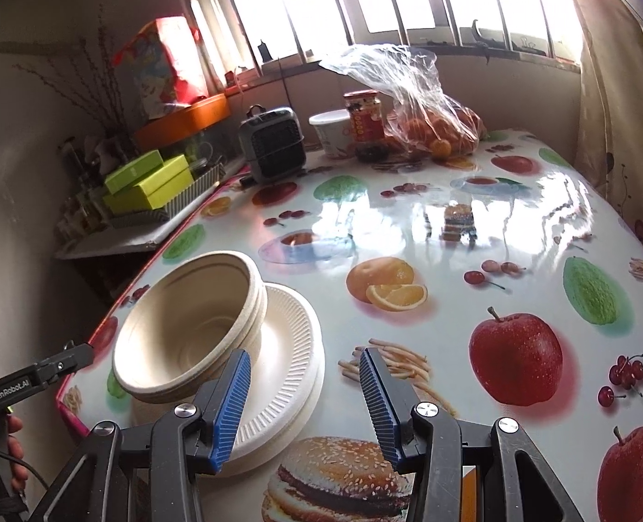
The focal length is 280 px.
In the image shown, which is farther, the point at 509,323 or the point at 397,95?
the point at 397,95

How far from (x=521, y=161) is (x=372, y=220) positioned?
0.34m

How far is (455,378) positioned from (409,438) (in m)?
0.13

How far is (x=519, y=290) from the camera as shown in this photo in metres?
0.21

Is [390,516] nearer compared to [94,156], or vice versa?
[390,516]

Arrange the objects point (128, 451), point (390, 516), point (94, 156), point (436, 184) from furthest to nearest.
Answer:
1. point (94, 156)
2. point (436, 184)
3. point (390, 516)
4. point (128, 451)

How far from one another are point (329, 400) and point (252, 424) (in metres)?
0.06

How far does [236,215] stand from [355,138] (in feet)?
0.85

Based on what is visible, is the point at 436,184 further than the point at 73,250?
No

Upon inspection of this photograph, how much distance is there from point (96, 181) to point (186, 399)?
1.08m

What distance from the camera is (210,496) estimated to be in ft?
0.43

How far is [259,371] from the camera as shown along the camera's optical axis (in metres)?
0.20

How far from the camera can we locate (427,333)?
20.5 cm

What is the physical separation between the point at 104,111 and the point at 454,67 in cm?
111.8

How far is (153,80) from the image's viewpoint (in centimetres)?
57.8

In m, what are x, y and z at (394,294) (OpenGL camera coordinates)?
(0.065, -0.029, -0.246)

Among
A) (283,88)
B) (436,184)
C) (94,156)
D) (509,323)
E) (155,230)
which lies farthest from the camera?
(94,156)

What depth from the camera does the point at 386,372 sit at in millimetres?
97

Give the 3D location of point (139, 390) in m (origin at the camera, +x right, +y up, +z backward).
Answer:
(-0.105, -0.074, -0.126)

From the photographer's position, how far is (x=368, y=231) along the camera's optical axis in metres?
0.33

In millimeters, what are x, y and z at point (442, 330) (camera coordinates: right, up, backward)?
(96, -53, -205)

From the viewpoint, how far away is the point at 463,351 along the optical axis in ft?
0.61

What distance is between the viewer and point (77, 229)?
751mm
